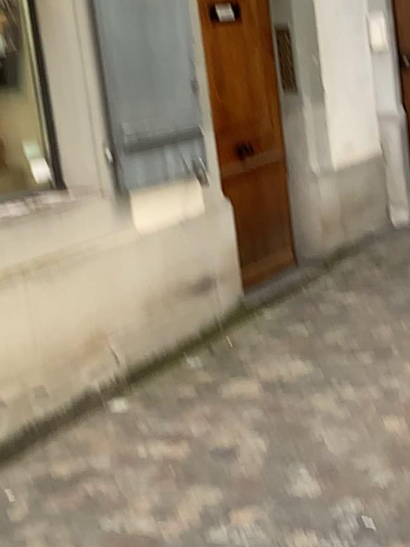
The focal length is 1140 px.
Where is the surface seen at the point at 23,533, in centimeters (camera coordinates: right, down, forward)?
(-54, 77, 349)

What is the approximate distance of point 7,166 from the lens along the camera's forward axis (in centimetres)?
476

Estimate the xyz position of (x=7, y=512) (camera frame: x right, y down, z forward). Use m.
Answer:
(-0.61, 0.74, 3.66)

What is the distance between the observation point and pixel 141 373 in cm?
483

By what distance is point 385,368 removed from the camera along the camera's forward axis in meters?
4.36

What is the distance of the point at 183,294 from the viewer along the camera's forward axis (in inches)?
198

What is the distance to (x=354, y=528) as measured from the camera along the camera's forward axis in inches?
124

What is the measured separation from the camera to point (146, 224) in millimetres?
4861

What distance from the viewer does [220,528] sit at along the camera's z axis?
3288 mm

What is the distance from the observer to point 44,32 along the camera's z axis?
4.64 m

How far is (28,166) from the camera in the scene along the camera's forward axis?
4816 millimetres
